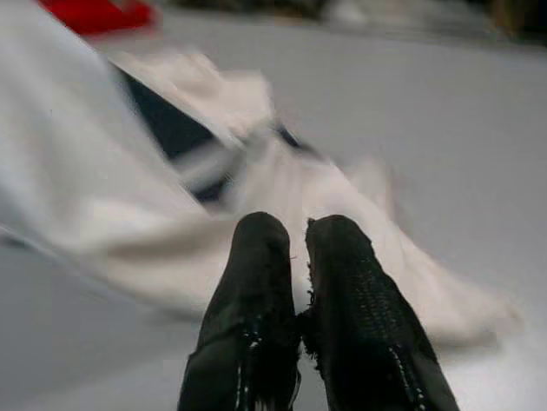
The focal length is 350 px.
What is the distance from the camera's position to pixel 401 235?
213mm

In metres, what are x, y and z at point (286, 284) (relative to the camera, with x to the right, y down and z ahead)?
(0.003, 0.016, 0.072)

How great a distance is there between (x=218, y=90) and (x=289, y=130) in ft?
0.340

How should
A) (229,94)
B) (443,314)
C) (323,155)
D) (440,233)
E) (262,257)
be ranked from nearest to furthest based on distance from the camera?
1. (262,257)
2. (443,314)
3. (440,233)
4. (323,155)
5. (229,94)

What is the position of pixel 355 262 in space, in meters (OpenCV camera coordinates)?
(0.017, 0.012, 0.071)

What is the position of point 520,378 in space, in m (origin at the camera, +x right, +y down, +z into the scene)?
(0.113, 0.079, 0.159)

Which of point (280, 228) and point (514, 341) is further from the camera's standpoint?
point (514, 341)

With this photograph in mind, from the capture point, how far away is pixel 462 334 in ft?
0.567

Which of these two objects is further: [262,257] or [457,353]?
[457,353]

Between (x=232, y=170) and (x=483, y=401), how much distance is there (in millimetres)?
163

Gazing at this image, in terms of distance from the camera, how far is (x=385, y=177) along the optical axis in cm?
27.5

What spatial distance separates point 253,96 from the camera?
37.5 cm

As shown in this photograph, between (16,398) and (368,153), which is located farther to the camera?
(368,153)

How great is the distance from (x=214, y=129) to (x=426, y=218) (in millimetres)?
156

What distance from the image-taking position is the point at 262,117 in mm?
347

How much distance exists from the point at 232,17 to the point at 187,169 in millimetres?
695

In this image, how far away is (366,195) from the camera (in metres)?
0.242

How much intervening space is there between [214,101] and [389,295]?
0.334 metres

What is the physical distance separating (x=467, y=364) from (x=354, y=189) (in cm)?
11.7

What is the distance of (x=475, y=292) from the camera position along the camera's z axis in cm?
19.3

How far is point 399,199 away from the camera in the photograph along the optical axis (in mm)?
258

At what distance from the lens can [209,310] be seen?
0.067 metres

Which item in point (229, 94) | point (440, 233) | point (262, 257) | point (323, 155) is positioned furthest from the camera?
point (229, 94)
